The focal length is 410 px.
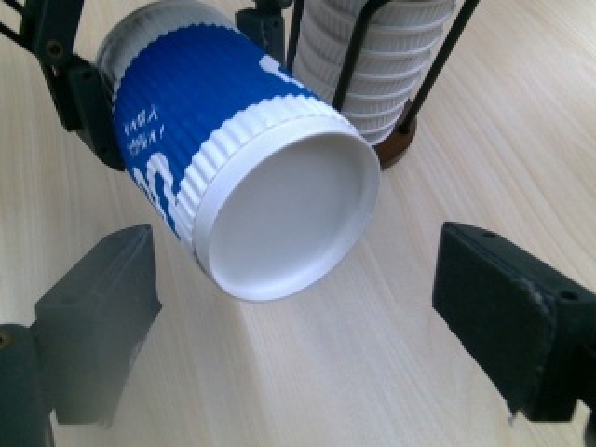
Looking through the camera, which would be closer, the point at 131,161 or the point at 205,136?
the point at 205,136

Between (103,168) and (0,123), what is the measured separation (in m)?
0.09

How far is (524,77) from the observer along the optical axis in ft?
1.17

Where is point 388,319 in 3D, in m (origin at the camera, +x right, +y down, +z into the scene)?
(0.052, 0.056, 0.241)

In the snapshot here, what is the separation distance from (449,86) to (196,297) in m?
0.26

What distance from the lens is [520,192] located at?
0.30 meters

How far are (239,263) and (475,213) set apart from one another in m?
0.22

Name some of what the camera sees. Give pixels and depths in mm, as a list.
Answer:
- held cup (216, 108): 102 mm

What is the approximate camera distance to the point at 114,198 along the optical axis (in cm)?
25.2

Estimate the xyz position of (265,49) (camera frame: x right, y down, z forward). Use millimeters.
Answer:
(-14, -73, 168)

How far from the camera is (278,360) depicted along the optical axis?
221mm

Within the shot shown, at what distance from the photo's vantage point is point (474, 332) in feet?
0.29

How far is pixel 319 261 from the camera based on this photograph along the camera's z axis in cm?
13.0

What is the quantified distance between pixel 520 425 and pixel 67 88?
265 mm

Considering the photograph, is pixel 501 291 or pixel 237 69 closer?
pixel 501 291

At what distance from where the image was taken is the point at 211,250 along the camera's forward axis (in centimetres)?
10.0

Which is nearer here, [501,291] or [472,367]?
[501,291]

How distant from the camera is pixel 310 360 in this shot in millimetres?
224
